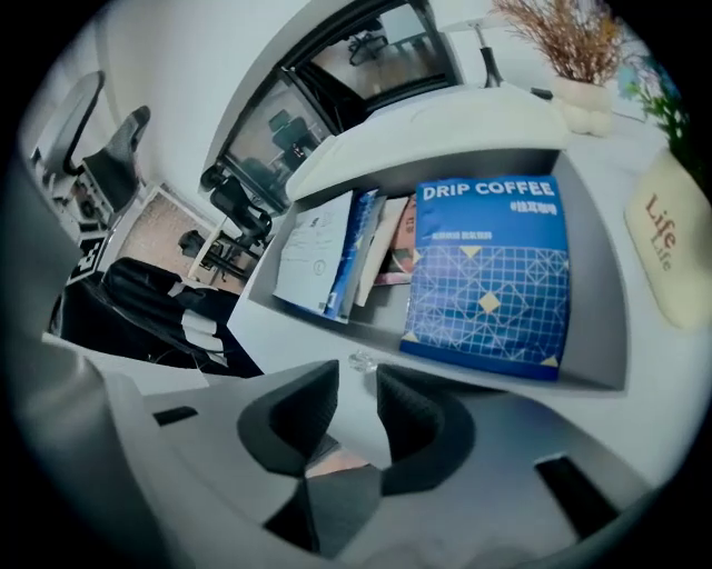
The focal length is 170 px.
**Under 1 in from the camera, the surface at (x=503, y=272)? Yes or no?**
No

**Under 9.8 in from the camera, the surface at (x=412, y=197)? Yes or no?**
Yes

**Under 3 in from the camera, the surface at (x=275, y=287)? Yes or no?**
No

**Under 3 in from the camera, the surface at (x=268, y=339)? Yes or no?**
No

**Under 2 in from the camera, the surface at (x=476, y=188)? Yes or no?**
No

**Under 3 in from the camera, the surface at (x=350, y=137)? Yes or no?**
No

